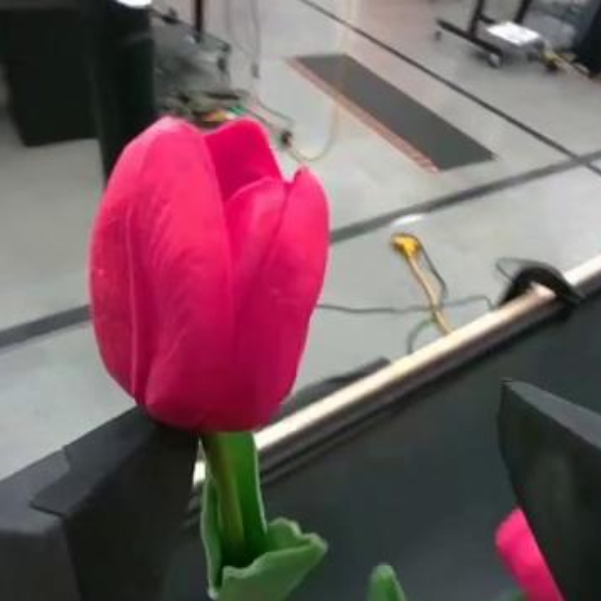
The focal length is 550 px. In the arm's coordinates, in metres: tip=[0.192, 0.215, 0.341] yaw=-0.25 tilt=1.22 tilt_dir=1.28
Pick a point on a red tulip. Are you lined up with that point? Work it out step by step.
Red tulip: pixel (209, 278)
Going straight down, the gripper lands: below the picture
Gap right in the picture ~ -0.027 m
Gap up in the picture ~ -0.011 m (measured in the arm's xy plane; from this camera angle, the point appears above the landing spot)
Picture right, in the arm's axes = (cos(yaw), sin(yaw)) = (cos(-0.25), sin(-0.25)) = (0.969, -0.247)
Picture up, in the arm's axes = (-sin(yaw), cos(yaw)) = (0.247, 0.969)
Move = gap right * picture right + gap up * picture up = -0.027 * (0.969, -0.247) + (-0.011) * (0.247, 0.969) = (-0.029, -0.004) m
Target = tip + move = (0.192, 0.215) + (-0.029, -0.004) = (0.163, 0.211) m
Distance to move = sqrt((-0.029)**2 + (-0.004)**2) = 0.029 m
Lined up (within 0.02 m)? 0.029 >= 0.02, so no
